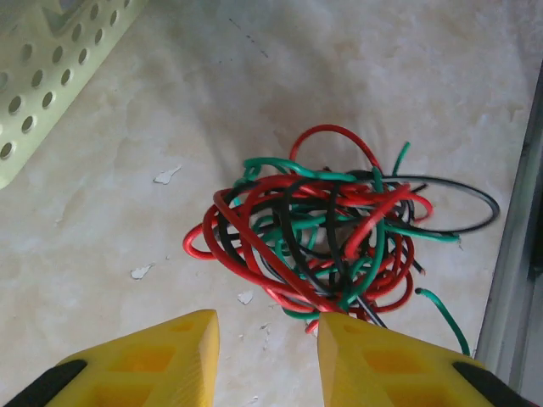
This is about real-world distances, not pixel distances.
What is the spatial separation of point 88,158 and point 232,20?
13.6 cm

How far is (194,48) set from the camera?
213 millimetres

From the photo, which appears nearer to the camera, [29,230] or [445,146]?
[29,230]

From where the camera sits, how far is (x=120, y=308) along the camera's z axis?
0.513 feet

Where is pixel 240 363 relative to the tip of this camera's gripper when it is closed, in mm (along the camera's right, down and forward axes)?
(-13, 43, 70)

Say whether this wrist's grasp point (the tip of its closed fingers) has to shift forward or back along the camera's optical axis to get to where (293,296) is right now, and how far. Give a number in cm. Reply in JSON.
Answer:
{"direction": "forward", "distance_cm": 2.4}

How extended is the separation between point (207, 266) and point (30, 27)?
12.2cm

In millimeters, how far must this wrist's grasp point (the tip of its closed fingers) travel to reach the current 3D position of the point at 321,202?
68

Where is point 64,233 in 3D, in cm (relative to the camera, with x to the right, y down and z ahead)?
(-9.7, 1.3, 15.9)

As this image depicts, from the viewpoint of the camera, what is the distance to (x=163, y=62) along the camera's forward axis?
0.665 ft

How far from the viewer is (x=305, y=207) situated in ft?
0.482

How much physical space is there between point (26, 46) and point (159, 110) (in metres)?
0.076

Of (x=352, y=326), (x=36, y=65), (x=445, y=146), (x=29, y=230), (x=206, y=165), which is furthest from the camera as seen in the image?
(x=445, y=146)

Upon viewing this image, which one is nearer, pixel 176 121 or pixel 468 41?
pixel 176 121

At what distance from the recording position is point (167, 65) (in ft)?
0.667

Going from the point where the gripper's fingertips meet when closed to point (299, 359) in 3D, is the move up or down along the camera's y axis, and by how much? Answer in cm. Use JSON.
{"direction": "down", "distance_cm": 4.5}

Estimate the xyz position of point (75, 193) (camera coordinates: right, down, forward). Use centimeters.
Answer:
(-9.5, -0.6, 16.6)

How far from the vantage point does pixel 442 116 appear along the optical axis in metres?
0.261

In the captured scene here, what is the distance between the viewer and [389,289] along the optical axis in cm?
15.2

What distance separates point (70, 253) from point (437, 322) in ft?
0.685

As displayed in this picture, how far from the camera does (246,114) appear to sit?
0.209 meters

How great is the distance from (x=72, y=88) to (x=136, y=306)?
114mm

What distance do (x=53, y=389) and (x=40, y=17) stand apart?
12.0 cm

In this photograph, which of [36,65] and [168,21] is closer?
[36,65]

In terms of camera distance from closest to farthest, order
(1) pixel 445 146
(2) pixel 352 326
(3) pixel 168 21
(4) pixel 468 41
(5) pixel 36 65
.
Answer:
(2) pixel 352 326 < (5) pixel 36 65 < (3) pixel 168 21 < (1) pixel 445 146 < (4) pixel 468 41

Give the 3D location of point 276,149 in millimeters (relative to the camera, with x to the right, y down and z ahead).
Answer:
(6, -35, 208)

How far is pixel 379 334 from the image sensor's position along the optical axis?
0.076 m
